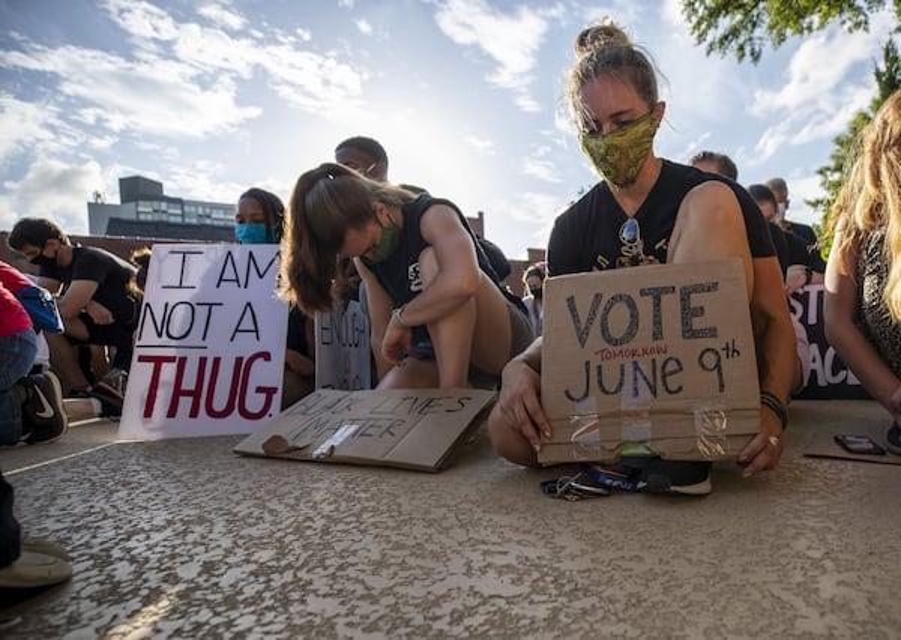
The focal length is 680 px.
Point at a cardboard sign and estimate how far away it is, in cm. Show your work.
Pixel: (373, 425)
Edges: (235, 449), (490, 404)
Size in pixels = sqrt((490 - 235)^2 + (449 - 404)^2) = 259 px
Actual size ≈ 53.2 cm
Distance from the camera = focal length * actual size / size in pixels = 680 * 53.2 / 259 = 139.7 cm
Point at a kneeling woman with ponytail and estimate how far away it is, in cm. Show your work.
Pixel: (404, 278)
Edges: (296, 185), (503, 365)
Size in pixels = sqrt((503 - 296)^2 + (365 - 185)^2) = 274 px
Actual size ≈ 66.7 cm
Distance from the camera = focal length * actual size / size in pixels = 680 * 66.7 / 274 = 165.5 cm
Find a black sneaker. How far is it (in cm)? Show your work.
Pixel: (673, 475)
Edges: (620, 463), (712, 486)
Size in pixels = sqrt((712 - 620)^2 + (486 - 463)^2) = 95 px
Actual size ≈ 14.3 cm
Distance from the camera = focal length * actual size / size in pixels = 680 * 14.3 / 95 = 102.4 cm
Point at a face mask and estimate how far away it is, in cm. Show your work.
Pixel: (620, 150)
Edges: (595, 167), (655, 126)
Size in pixels = sqrt((655 - 595)^2 + (167 - 126)^2) = 73 px
Actual size ≈ 13.1 cm
Distance from the camera = focal length * actual size / size in pixels = 680 * 13.1 / 73 = 122.0 cm
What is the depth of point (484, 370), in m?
1.859
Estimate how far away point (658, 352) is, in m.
1.082
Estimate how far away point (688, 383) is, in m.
1.057
